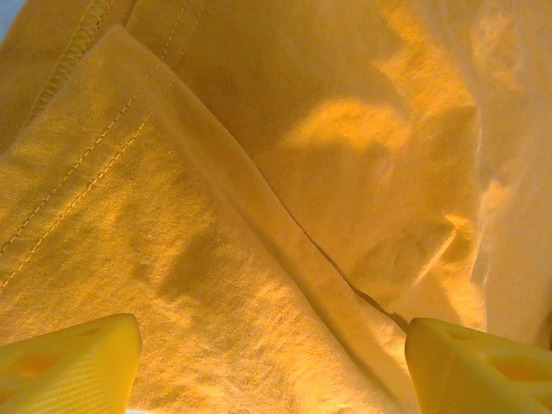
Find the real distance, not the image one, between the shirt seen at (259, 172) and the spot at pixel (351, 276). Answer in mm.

roughly 80 mm

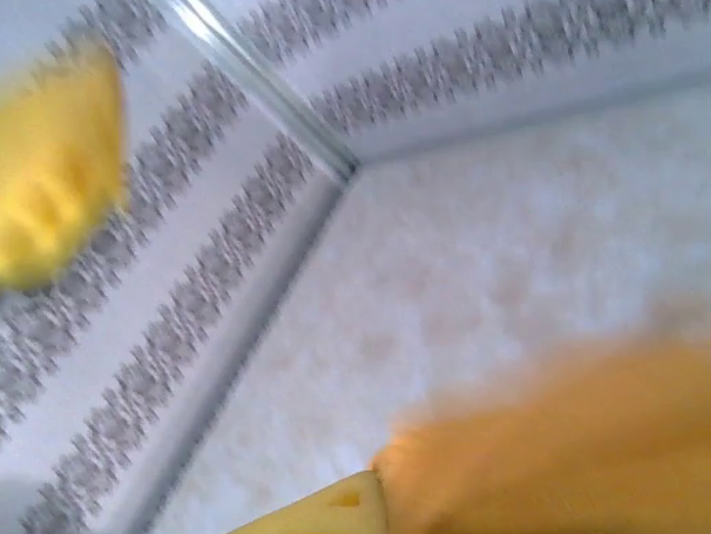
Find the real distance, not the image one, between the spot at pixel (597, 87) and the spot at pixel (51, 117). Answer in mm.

roughly 521 mm

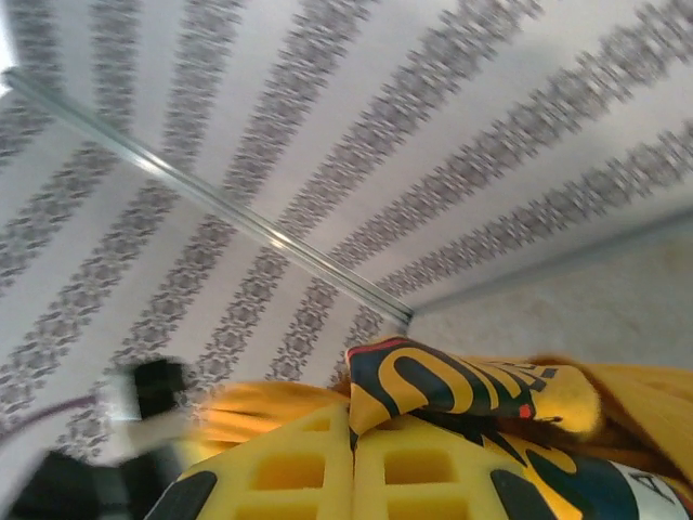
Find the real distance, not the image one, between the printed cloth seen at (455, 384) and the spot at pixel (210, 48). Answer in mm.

roughly 646 mm

